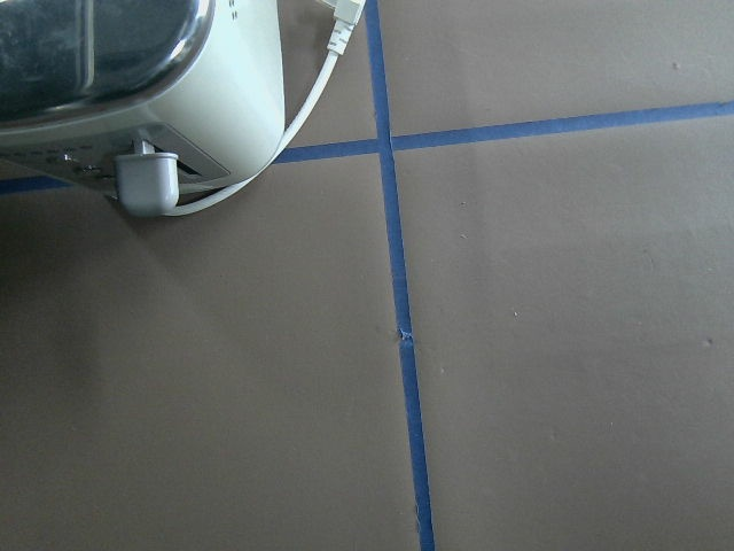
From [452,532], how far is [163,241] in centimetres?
28.0

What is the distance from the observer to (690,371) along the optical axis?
1.186 ft

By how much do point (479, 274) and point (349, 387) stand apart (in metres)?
0.118

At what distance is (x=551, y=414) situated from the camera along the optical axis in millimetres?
362

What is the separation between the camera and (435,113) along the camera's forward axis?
36.9 cm

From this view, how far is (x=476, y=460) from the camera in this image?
36.3cm

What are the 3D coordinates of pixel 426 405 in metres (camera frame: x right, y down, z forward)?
(0.040, 0.087, 0.364)

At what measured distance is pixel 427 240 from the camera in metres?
0.367

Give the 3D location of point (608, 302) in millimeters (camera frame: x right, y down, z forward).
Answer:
(164, 16, 364)

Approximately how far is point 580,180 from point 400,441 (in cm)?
21.7

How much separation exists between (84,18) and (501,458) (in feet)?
1.104

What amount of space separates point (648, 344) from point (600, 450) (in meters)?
0.079

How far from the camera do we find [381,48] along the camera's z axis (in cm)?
37.0

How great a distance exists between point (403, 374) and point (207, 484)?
15.4cm

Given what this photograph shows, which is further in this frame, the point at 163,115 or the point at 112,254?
the point at 112,254

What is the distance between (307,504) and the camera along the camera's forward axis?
0.364 m

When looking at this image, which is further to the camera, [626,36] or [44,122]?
[626,36]

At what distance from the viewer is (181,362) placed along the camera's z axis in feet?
1.205

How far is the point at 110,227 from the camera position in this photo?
1.214 feet

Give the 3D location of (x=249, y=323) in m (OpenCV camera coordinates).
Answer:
(-0.081, 0.031, 0.367)

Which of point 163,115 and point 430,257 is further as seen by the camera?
point 430,257
